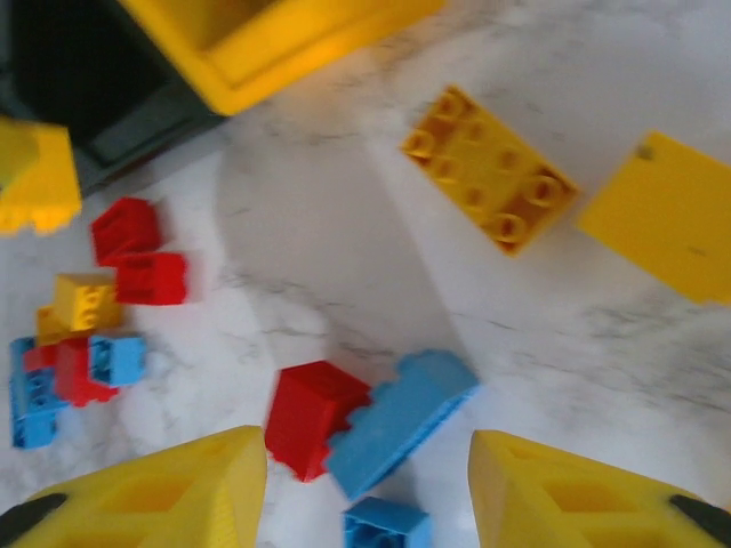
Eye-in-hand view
With image x growing to the right, if the target is the red lego located at 315,394 and the gripper is at the yellow lego located at 504,185, is the error (target x minus gripper x) positive or negative? -> Negative
Trimming a strip off just one side edge, which side, left or right, would you crop to cut out the yellow lego located at 504,185 but keep the red lego located at 315,394? -> Right
